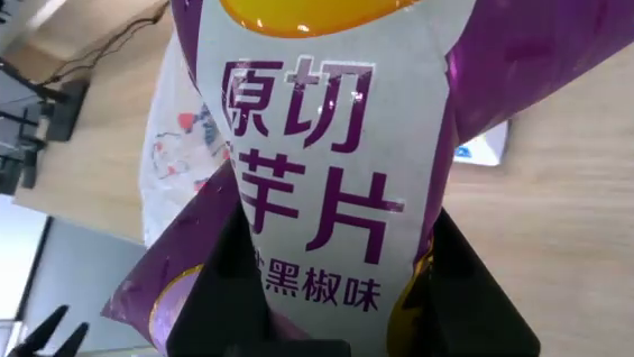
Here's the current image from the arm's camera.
Q1. Would you say the spot at <167, 202> sits under 600 mm away from the camera?
A. Yes
B. No
A1. A. Yes

Q2. What depth would a depth sensor at the camera report for the spot at <103, 147>?
A. 1601 mm
B. 792 mm
C. 391 mm
D. 193 mm
A2. B. 792 mm

Q3. Need depth of the spot at <153, 156> from the camera.
A. 420 mm
B. 635 mm
A3. A. 420 mm

Q4. Of the spot at <69, 197> and the spot at <558, 336>, which sits deeper in the scene?
A. the spot at <69, 197>
B. the spot at <558, 336>
A4. A. the spot at <69, 197>

